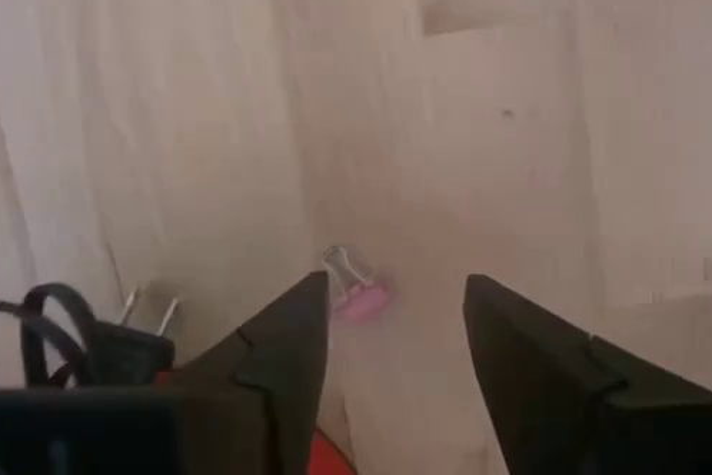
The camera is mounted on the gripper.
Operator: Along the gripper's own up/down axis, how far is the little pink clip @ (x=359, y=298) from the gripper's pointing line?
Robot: 0.025 m down.
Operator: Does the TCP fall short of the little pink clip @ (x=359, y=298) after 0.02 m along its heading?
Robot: Yes
